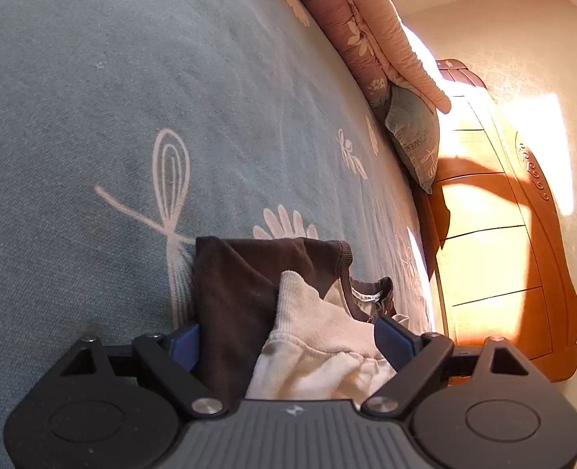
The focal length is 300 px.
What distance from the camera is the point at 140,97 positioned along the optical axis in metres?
0.142

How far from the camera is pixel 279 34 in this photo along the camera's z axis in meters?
0.369

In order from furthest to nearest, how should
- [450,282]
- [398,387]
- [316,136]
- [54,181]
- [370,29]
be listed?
[450,282] → [370,29] → [316,136] → [54,181] → [398,387]

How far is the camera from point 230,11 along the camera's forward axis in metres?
0.260

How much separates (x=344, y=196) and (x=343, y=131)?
0.158m

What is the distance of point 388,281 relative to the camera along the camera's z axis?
16.16 inches

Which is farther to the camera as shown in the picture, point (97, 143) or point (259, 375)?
point (259, 375)

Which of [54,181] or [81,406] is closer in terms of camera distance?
[81,406]

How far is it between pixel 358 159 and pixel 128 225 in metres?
0.470

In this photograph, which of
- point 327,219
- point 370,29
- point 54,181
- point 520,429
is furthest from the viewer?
point 370,29

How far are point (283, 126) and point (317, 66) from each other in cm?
27.3

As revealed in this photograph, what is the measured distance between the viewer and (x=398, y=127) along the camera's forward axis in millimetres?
869

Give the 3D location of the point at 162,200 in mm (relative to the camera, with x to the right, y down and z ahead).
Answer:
(-65, -18, 144)

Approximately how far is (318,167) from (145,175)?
0.810 feet

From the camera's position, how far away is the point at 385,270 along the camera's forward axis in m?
0.493

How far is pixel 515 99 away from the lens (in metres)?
1.186

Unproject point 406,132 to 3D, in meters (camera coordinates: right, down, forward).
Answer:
(0.386, -0.341, 0.891)

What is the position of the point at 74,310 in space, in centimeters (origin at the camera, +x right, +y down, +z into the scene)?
(-8.3, 2.8, 9.1)

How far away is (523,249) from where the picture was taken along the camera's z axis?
88.7 cm

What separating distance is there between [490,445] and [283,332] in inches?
5.75

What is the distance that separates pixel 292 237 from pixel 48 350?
0.673 feet

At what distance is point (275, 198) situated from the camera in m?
0.247

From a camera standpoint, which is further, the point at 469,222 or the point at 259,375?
the point at 469,222
